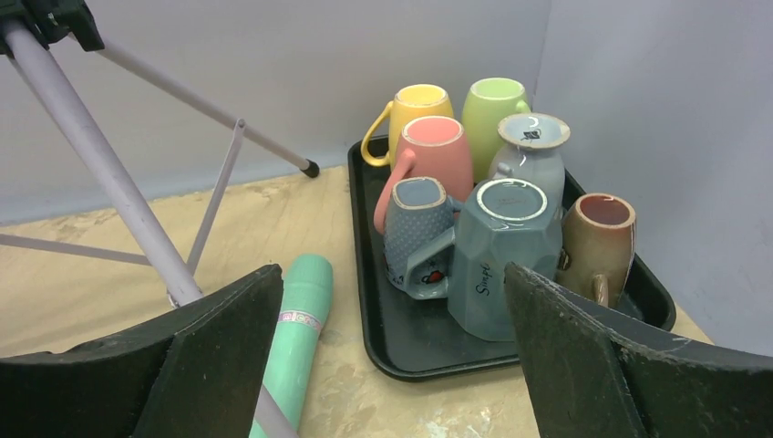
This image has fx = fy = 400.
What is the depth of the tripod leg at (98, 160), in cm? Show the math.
Actual span ≈ 1.4 cm
Endpoints: (88, 167), (113, 151)
Span in pixels = √((113 - 88)² + (167 - 151)²) = 30 px
Distance from the camera = focal length × actual span / span in pixels = 400 × 1.4 / 30 = 18.7 cm
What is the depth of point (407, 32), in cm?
47.1
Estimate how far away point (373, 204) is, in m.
0.46
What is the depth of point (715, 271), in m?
0.33
